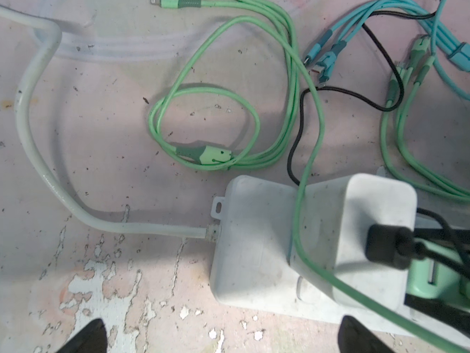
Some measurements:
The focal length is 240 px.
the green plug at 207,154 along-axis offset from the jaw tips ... 4 inches
